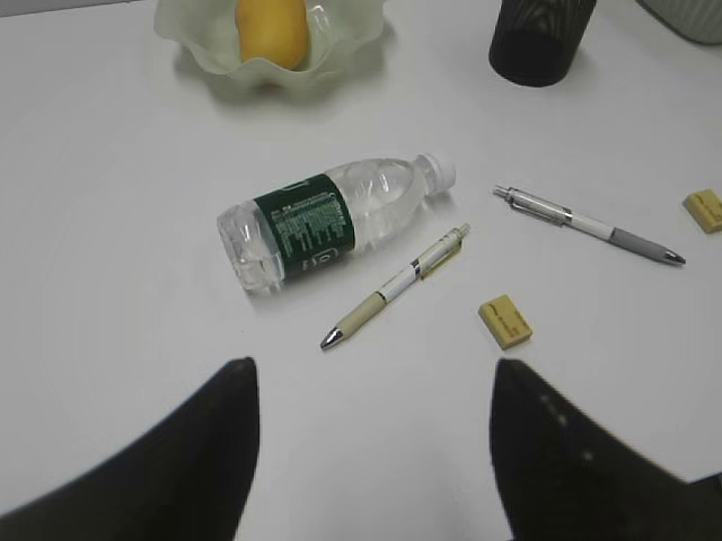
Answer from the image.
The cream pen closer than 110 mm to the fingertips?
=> nope
